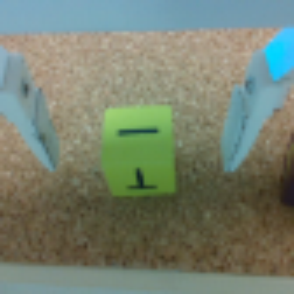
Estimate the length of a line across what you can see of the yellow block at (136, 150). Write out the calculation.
Actual size ≈ 3.1 cm
Edge pixels: (103, 150), (173, 150)
Size in pixels = 173 - 103 = 70 px
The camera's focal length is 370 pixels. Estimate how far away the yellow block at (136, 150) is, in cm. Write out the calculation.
Depth = focal length · actual size / size in pixels = 370 · 3.1 / 70 = 16.4 cm
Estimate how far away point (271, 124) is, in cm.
22.2
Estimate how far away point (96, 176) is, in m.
0.208
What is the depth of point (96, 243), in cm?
18.7
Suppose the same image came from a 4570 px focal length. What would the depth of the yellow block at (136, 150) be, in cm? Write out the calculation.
Depth = focal length · actual size / size in pixels = 4570 · 3.1 / 70 = 202.4 cm
